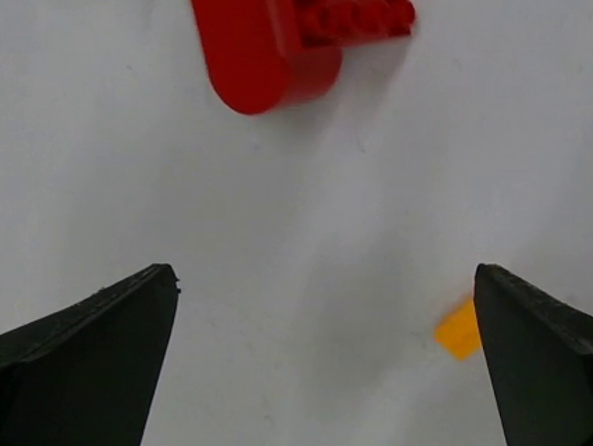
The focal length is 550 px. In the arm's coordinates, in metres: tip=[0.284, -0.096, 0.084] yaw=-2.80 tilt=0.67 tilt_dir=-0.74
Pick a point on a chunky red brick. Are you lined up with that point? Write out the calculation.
Chunky red brick: at (290, 7)
Spot straight below the gripper: (395, 202)
Gap right in the image ≈ -0.014 m
Gap up in the image ≈ 0.070 m
Image right, in the arm's axes = (cos(yaw), sin(yaw)) = (cos(-2.80), sin(-2.80)) = (-0.942, -0.335)
Image up, in the arm's axes = (-sin(yaw), cos(yaw)) = (0.335, -0.942)
Move = gap right × image right + gap up × image up = -0.014 × (-0.942, -0.335) + 0.070 × (0.335, -0.942) = (0.037, -0.061) m
New position = tip + move = (0.284, -0.096) + (0.037, -0.061) = (0.321, -0.157) m
Distance to move = √(0.037² + (-0.061)²) = 0.071 m
Lined up (within 0.02 m)? 0.071 ≥ 0.02, so no
